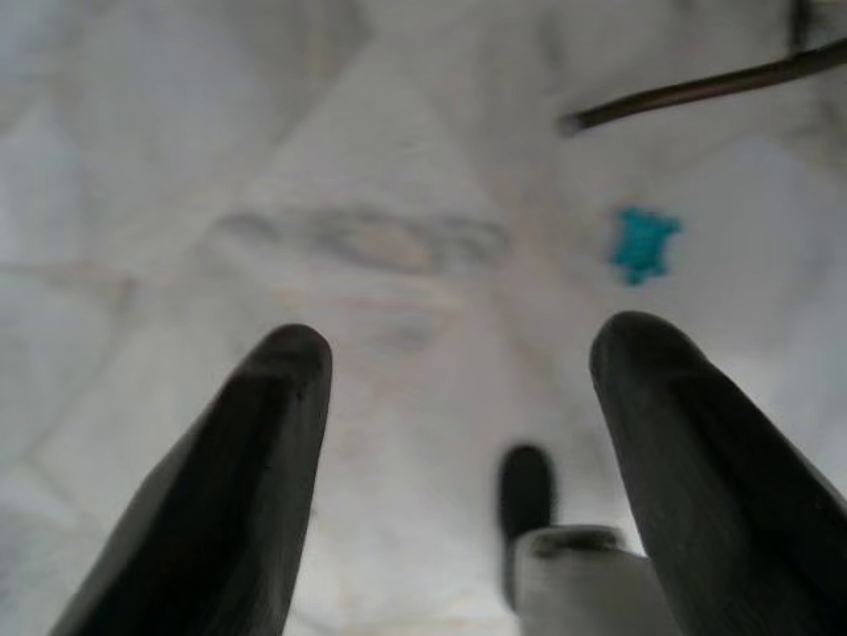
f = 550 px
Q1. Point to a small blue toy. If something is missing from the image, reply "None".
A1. [643, 244]

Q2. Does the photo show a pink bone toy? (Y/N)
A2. N

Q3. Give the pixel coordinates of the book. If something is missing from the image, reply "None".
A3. None

